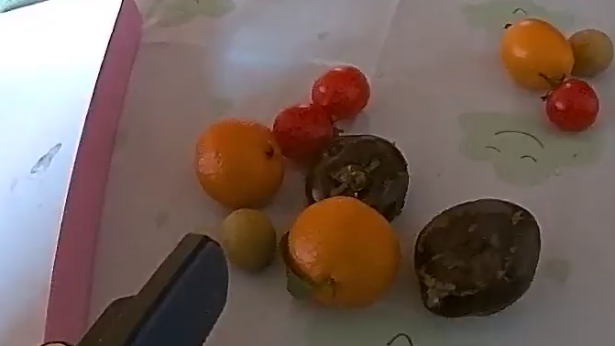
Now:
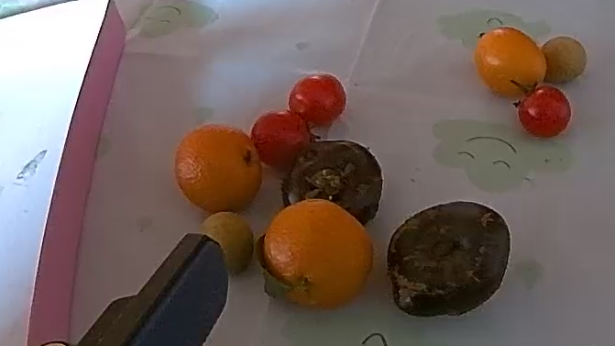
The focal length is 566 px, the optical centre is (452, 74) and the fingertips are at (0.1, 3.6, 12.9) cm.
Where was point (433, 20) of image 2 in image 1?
[458, 10]
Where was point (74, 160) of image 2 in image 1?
[90, 153]
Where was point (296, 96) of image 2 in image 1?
[318, 89]
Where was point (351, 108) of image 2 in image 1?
[375, 101]
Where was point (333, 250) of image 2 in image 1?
[358, 248]
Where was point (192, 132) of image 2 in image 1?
[212, 125]
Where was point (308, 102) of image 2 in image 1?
[331, 94]
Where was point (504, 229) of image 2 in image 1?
[534, 228]
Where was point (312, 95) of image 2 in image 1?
[334, 88]
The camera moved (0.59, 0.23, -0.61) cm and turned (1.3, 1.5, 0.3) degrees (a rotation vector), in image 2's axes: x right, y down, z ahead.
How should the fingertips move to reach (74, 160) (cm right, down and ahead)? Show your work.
Match in image 1: (90, 153)
Lens distortion: too large to triangulate
Depth ≈ 22.0 cm
Right of the camera ≈ -17.7 cm
Down from the camera ≈ 4.0 cm
From the fingertips = (right, down, depth) − fingertips = (-17.7, 4.0, 22.0) − (0.1, 3.6, 12.9) = (-17.8, 0.4, 9.1) cm
Between the fingers? no
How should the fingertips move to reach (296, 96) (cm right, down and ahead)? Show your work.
Match in image 1: (318, 89)
Lens distortion: small
With the camera's turn undone = (318, 89) rotated by (-1.3, -1.5, -0.3) degrees = (302, 103)
Parallax in y = 103 − 96 = 7 px, too small to triangulate
Depth ≈ 26.6 cm
Right of the camera ≈ -7.5 cm
Down from the camera ≈ 1.1 cm
From the fingertips = (right, down, depth) − fingertips = (-7.5, 1.1, 26.6) − (0.1, 3.6, 12.9) = (-7.6, -2.5, 13.7) cm
Between the fingers? no
